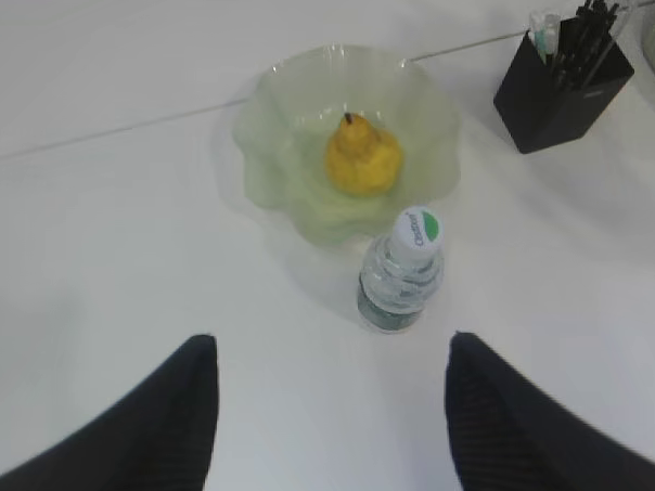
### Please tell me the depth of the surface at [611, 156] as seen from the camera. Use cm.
about 56.7 cm

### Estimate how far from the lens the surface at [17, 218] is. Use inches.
about 20.8 in

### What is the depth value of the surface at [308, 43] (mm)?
about 614 mm

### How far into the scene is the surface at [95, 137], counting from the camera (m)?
about 0.564 m

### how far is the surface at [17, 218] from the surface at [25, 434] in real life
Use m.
about 0.205 m

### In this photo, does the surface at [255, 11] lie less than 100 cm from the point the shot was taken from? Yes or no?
yes

